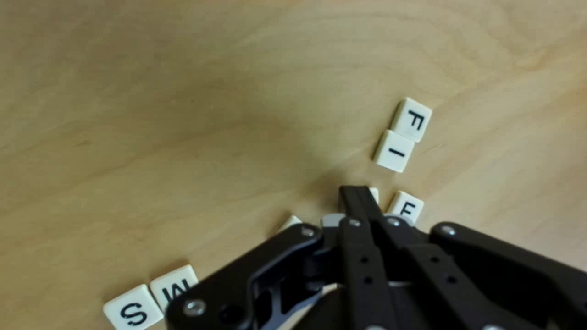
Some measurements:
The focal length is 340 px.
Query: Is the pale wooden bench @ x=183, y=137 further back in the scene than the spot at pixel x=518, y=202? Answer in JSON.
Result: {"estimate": false}
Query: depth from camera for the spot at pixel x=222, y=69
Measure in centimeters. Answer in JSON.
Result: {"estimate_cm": 13.9}
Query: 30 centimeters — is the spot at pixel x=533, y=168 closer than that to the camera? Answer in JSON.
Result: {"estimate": true}
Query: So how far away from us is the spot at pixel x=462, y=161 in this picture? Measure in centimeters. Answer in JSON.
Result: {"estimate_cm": 19.9}
